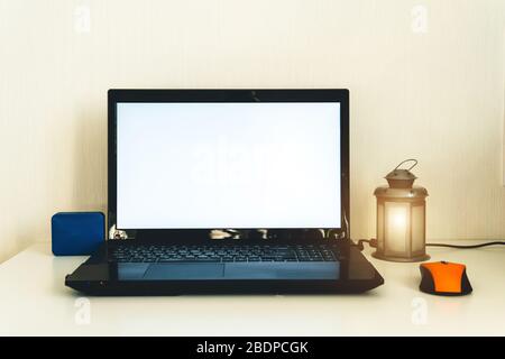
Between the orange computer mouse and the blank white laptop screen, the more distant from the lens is the blank white laptop screen.
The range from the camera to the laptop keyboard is 1.27 m.
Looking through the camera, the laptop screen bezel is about 1.36 m away.
